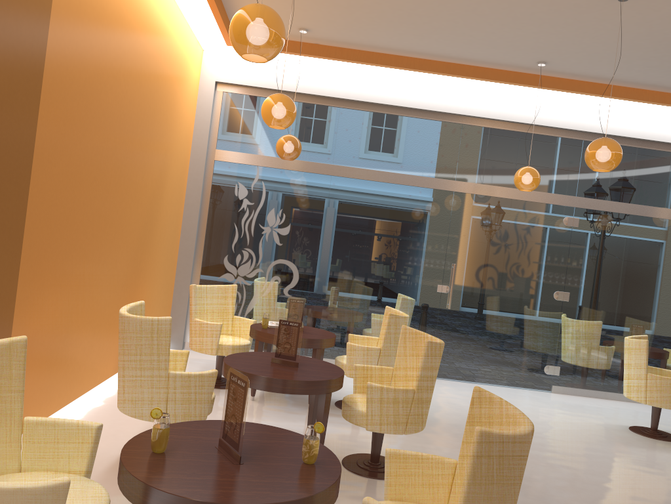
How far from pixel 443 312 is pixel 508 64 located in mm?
3203

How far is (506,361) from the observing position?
7752mm

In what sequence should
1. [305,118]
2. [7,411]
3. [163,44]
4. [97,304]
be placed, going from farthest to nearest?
[305,118]
[163,44]
[97,304]
[7,411]

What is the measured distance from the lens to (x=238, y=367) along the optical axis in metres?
3.90

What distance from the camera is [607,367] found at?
780cm

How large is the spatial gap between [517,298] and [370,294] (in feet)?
6.47

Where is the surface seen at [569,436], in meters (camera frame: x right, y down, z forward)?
(2.31, 1.82, 5.74)

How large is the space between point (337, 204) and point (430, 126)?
5.27 ft

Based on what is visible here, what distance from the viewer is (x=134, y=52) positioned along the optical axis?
16.4 feet

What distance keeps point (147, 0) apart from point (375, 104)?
3347 mm

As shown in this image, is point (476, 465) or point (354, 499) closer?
point (476, 465)

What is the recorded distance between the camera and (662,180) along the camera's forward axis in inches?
307

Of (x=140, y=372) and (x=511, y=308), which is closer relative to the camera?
(x=140, y=372)

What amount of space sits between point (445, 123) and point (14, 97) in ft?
18.3

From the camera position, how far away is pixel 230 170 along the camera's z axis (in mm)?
7600

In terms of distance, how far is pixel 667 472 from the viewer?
499 cm

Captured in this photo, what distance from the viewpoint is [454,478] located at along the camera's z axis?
2583 mm

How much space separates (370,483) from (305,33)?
16.3 ft

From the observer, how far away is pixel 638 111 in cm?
769

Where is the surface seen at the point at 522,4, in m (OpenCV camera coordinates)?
(1.73, -2.28, 5.36)

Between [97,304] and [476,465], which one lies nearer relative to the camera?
[476,465]

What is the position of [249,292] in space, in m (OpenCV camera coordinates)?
(-1.13, 0.53, 7.63)

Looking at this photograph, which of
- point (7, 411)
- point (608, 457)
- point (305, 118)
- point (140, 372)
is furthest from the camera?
point (305, 118)
